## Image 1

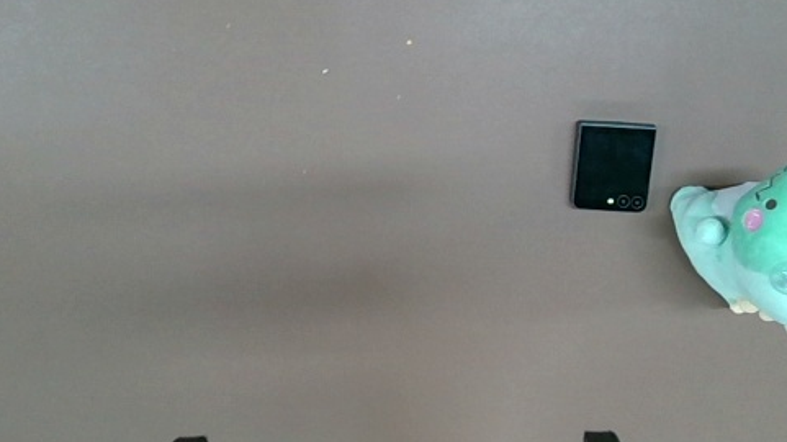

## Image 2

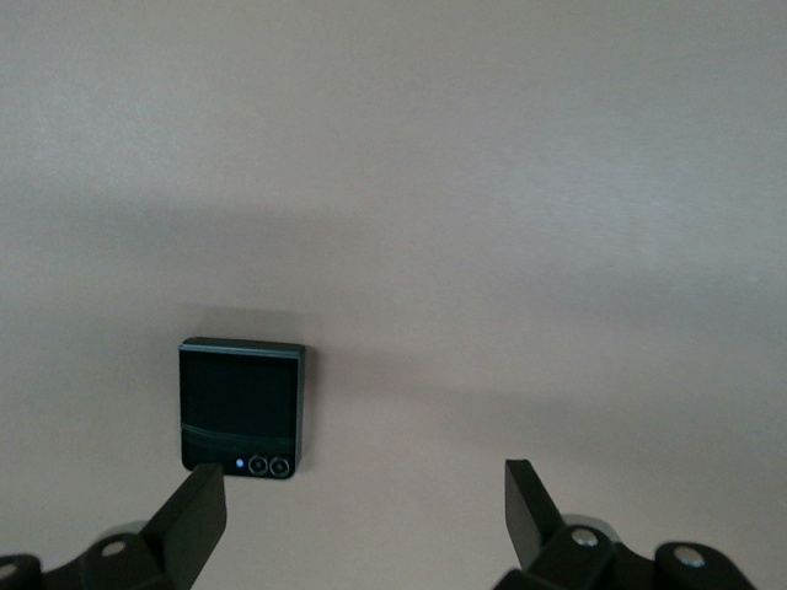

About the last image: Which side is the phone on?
left
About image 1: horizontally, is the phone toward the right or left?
right
